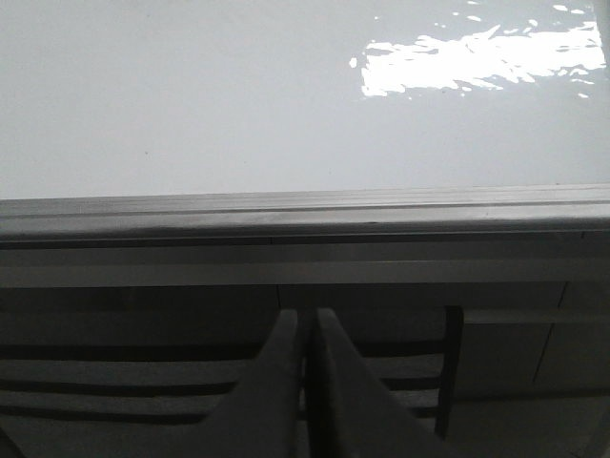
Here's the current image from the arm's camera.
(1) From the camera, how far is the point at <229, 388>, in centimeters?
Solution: 39.3 cm.
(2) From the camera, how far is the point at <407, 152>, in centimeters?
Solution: 24.4 cm.
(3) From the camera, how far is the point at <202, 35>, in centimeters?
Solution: 26.5 cm.
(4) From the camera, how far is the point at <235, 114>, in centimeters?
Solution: 25.6 cm.
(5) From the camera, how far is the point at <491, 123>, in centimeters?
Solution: 24.2 cm.
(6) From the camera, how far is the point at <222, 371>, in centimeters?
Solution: 38.1 cm.
